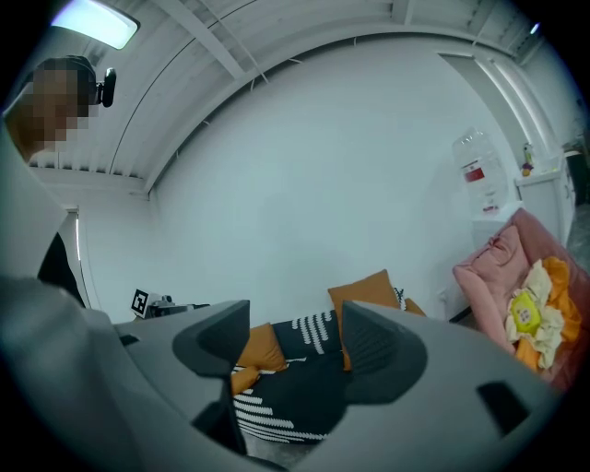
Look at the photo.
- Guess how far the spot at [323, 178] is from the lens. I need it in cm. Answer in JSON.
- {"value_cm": 85.8}
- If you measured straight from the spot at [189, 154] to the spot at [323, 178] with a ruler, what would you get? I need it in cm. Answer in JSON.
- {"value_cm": 152.2}
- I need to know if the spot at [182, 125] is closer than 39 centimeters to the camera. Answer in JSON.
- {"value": false}
